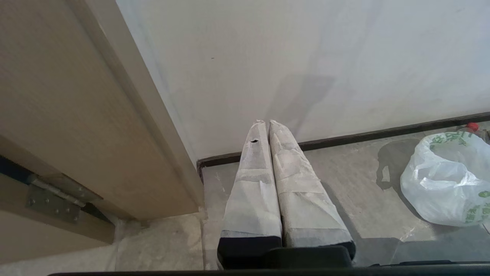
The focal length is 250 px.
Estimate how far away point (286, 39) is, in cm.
47.7
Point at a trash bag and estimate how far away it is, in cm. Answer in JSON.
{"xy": [445, 179], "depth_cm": 61.6}
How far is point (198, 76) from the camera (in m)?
0.522
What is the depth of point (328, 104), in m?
0.679
